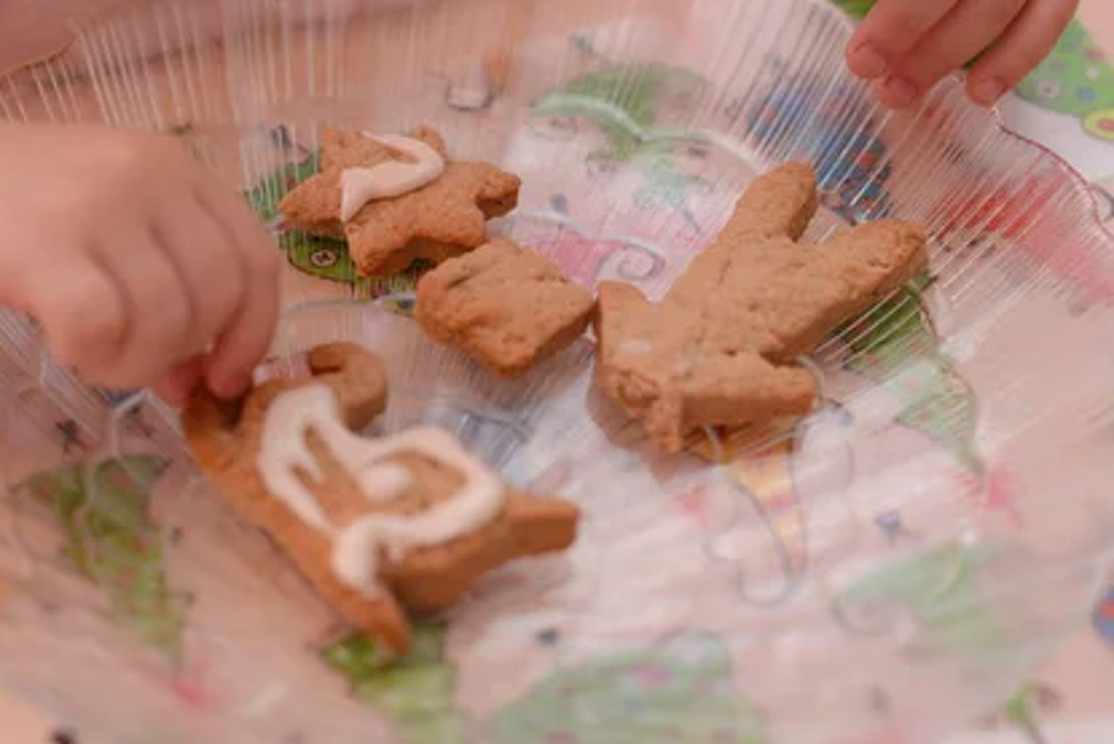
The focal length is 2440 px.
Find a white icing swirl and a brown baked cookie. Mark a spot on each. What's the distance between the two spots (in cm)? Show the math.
White icing swirl: pixel (371, 482), depth: about 42.8 cm
Brown baked cookie: pixel (363, 506), depth: about 42.6 cm
Difference in the image plane: about 0.4 cm
Depth difference = 42.8 - 42.6 = 0.2 cm
Straight-line distance = sqrt(difference in the image plane^2 + depth difference^2) = sqrt(0.4^2 + 0.2^2) = 0.4 cm
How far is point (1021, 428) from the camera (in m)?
0.458
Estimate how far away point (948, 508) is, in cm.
44.1
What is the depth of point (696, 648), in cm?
41.9
